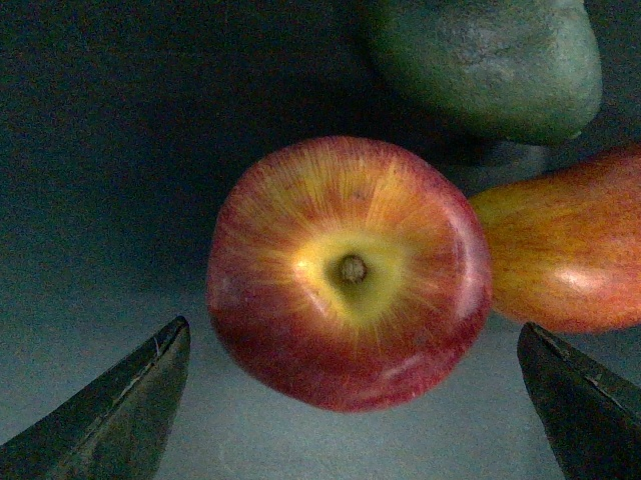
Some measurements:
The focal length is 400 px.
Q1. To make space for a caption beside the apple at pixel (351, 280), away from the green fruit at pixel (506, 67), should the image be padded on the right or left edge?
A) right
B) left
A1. B

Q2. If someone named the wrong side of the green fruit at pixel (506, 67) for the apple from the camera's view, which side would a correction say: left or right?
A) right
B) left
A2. B

